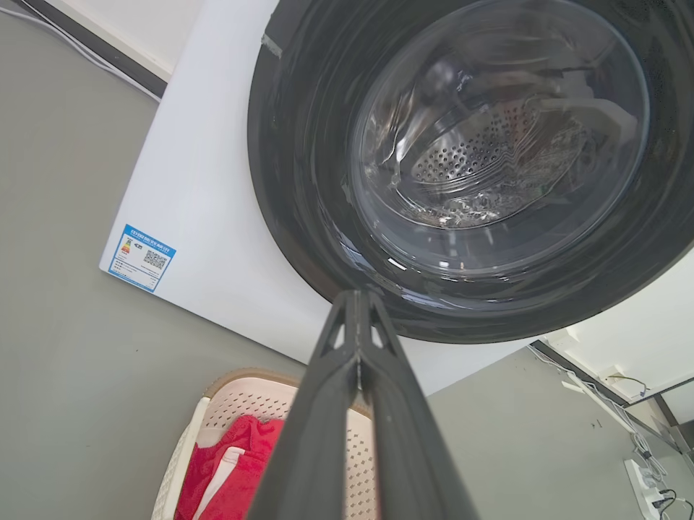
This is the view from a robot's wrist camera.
Tell me how far into the scene point 526,422 sits, measured from the camera. Tell me briefly. Answer: Somewhere near 921 mm.
Is the gap between the camera and point 171,232 smaller than 180 mm? Write 1 for yes and 0 for no. Answer: 0
Point 117,304 to point 526,422, how far? Tell me briefly. Answer: Somewhere around 986 mm.
